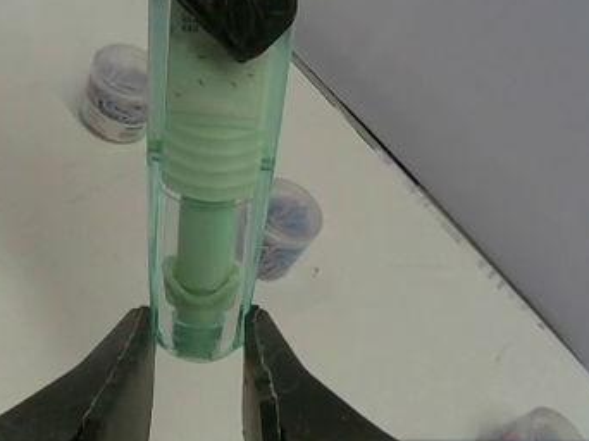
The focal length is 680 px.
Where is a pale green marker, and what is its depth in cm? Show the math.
Location: (214, 128)
Edge pixels: (150, 169), (272, 169)
Size in the image = 272 - 150 = 122 px
True size ≈ 2.4 cm
Distance = focal length · true size / size in the image = 680 · 2.4 / 122 = 13.4 cm
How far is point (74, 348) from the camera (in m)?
0.42
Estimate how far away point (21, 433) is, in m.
0.08
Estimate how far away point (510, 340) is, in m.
0.58
